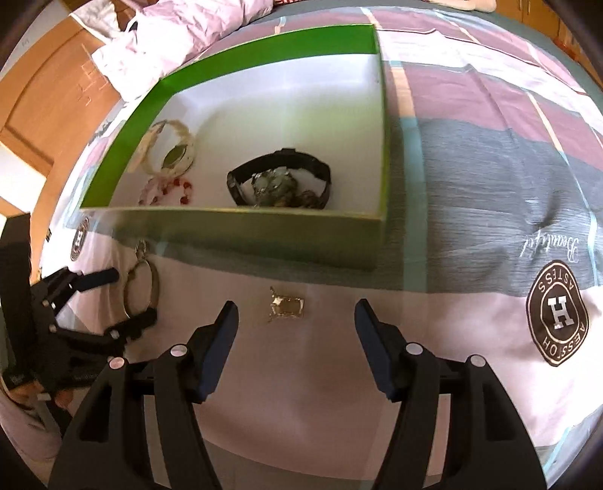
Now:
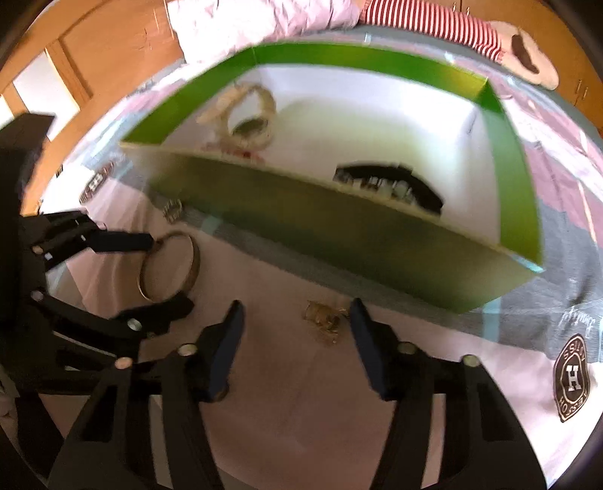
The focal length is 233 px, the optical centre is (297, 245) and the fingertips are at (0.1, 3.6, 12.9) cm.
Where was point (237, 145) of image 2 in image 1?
[167, 176]
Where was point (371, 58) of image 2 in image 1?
[276, 47]
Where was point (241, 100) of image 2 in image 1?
[154, 141]
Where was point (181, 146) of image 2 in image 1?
[126, 196]
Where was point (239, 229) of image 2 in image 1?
[182, 246]
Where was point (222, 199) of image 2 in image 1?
[166, 229]
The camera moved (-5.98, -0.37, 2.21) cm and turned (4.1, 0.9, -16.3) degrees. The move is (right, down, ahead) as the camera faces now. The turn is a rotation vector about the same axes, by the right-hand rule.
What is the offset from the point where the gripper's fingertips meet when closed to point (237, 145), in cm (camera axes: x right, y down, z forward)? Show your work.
Match in image 1: (167, 176)
Lens distortion: too large to triangulate
Depth by eye ≈ 18.3 cm
Right of the camera ≈ -5.2 cm
Down from the camera ≈ -8.7 cm
Offset = (right, down, depth) − fingertips = (-5.2, -8.7, 18.3) − (0.1, 3.6, 12.9) = (-5.3, -12.3, 5.4) cm
Between the fingers? no
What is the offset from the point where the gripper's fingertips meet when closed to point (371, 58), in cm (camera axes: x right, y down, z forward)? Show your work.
Match in image 1: (276, 47)
Lens distortion: too large to triangulate
Depth by eye ≈ 16.7 cm
Right of the camera ≈ 7.4 cm
Down from the camera ≈ -18.7 cm
Offset = (right, down, depth) − fingertips = (7.4, -18.7, 16.7) − (0.1, 3.6, 12.9) = (7.3, -22.3, 3.8) cm
Between the fingers? no
